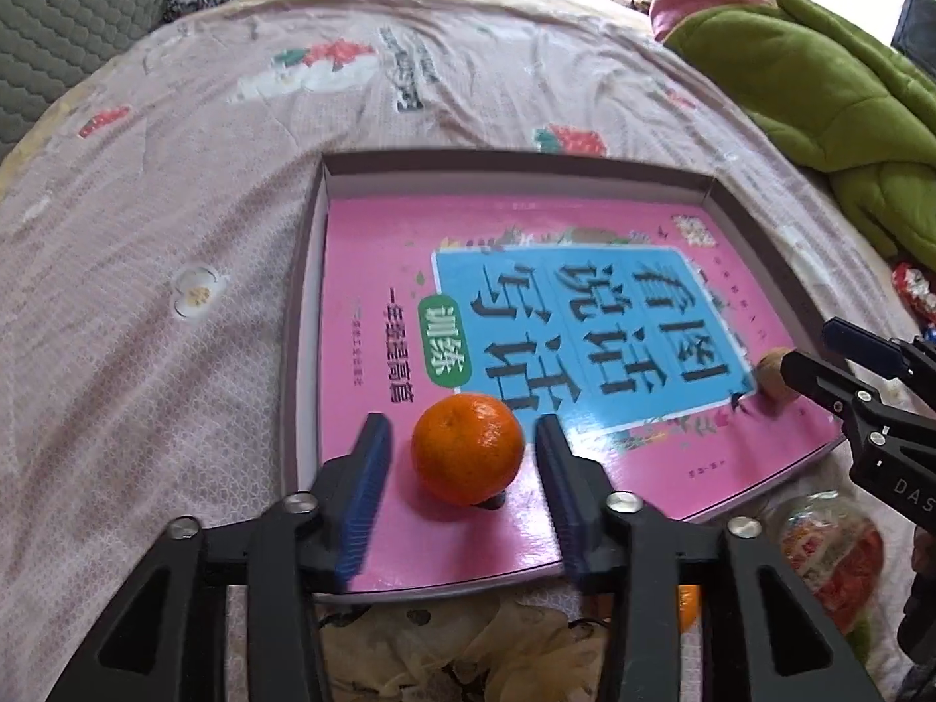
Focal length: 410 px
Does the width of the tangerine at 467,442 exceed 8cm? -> Nope
